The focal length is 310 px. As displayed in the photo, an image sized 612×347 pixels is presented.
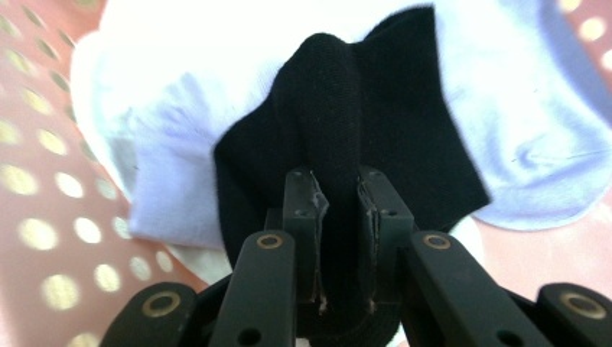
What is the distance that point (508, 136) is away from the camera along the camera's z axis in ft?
0.445

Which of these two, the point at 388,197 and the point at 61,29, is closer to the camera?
the point at 388,197

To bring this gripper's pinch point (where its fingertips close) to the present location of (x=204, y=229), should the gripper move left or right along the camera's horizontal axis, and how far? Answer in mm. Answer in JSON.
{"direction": "left", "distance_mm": 46}

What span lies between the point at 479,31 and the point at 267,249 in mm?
137

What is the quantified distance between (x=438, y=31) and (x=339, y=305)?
0.408 ft

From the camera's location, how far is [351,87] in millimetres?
93

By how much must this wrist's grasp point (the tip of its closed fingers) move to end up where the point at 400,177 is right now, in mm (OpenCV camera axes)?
(27, -5, 6)

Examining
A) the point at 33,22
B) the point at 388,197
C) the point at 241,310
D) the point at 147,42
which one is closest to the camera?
the point at 241,310

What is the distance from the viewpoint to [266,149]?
0.371ft

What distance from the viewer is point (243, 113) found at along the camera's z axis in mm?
130

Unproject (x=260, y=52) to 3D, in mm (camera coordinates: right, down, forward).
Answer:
(-21, -56, 145)

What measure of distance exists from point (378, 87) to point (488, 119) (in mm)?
55

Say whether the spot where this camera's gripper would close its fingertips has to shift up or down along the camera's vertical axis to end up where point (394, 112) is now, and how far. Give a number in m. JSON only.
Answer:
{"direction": "up", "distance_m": 0.030}

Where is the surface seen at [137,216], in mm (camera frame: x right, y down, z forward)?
(-57, 15, 106)

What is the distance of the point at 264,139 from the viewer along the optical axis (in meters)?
0.114

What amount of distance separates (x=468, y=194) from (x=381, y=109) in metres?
0.050

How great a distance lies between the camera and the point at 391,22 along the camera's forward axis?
0.133 m

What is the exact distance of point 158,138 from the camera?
119 mm

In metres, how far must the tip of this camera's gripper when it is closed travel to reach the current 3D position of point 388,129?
0.035

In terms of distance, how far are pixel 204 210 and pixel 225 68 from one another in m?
0.064

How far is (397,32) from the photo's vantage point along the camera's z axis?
0.132 m

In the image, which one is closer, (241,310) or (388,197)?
(241,310)

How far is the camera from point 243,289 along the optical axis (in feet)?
0.183

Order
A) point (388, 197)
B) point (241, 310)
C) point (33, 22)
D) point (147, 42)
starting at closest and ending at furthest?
point (241, 310) → point (388, 197) → point (33, 22) → point (147, 42)

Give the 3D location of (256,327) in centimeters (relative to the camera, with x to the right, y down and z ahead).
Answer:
(-0.8, 2.4, 4.8)

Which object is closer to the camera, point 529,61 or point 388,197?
point 388,197
